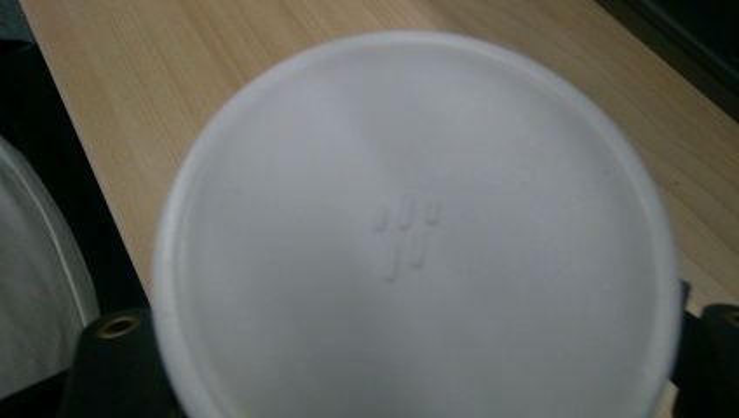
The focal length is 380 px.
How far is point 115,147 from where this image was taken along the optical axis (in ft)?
0.828

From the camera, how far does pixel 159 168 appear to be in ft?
0.811

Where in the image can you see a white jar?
(419, 235)
